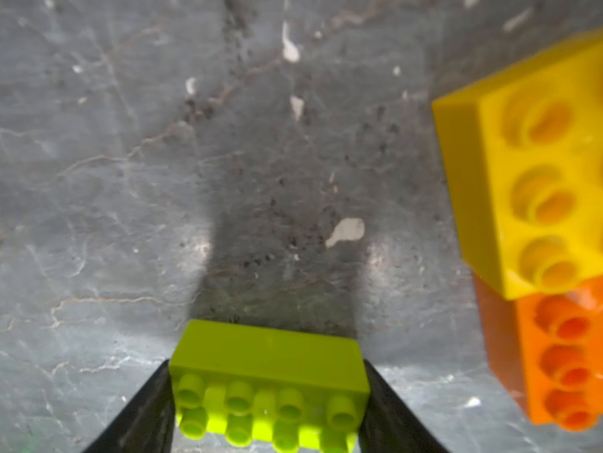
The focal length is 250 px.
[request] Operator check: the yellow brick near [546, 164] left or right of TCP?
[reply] right
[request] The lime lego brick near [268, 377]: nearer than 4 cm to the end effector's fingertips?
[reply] yes
